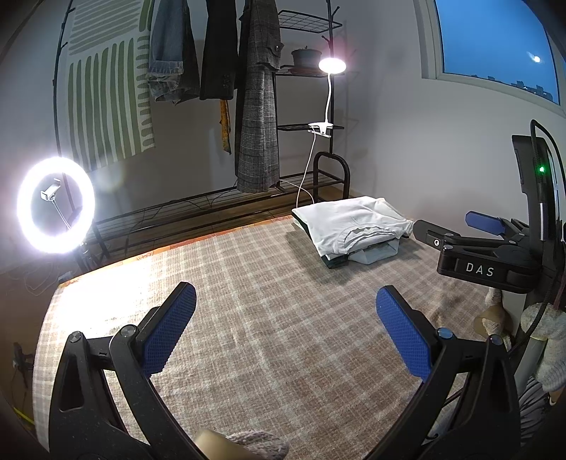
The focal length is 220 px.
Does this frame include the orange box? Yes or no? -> No
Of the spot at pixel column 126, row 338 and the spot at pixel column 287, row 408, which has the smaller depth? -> Between the spot at pixel column 126, row 338 and the spot at pixel column 287, row 408, the one that comes first in depth is the spot at pixel column 126, row 338.
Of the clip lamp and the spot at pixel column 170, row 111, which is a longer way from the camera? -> Of the clip lamp and the spot at pixel column 170, row 111, the more distant from the viewpoint is the spot at pixel column 170, row 111.
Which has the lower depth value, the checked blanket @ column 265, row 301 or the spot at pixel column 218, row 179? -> In the comparison between the checked blanket @ column 265, row 301 and the spot at pixel column 218, row 179, the closer to the camera is the checked blanket @ column 265, row 301.
